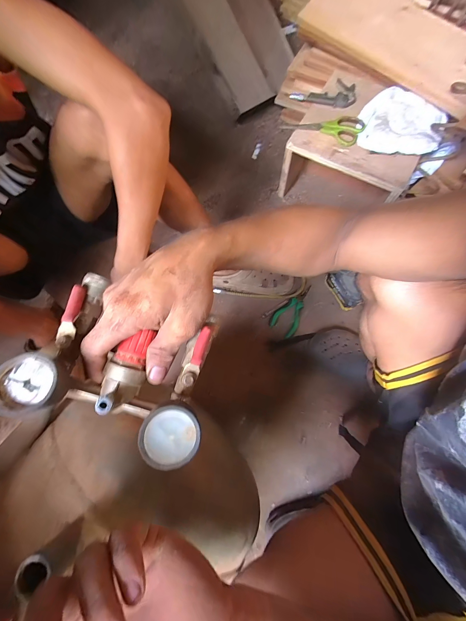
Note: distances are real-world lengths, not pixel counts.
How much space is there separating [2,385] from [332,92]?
93.0cm

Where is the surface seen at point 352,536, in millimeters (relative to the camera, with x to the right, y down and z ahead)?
(144, 270, 313)

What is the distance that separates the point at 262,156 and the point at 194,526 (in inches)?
38.66

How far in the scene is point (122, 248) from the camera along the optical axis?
1.520 ft

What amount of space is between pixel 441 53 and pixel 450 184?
44.1 cm

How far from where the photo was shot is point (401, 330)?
13.39 inches

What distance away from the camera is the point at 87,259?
692 millimetres

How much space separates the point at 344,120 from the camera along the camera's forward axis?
645mm

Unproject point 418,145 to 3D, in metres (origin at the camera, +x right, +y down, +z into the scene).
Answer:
(0.444, -0.395, 0.623)

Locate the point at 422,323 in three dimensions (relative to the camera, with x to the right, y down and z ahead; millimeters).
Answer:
(232, 16, 320)

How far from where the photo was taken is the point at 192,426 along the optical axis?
0.18m

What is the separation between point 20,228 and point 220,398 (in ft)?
1.97

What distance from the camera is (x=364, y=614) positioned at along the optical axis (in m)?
0.24

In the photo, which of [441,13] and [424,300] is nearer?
[424,300]

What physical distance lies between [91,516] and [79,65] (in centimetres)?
48.3

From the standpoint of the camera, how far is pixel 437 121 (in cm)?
63.1

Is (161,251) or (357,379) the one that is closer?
(161,251)

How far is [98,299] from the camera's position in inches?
9.09

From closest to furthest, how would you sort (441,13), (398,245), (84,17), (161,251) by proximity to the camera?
(161,251), (398,245), (441,13), (84,17)

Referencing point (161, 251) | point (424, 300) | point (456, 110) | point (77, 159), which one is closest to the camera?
point (161, 251)

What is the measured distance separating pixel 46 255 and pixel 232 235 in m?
0.59

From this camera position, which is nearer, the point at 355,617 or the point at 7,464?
the point at 355,617

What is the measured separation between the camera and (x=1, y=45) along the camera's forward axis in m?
0.31
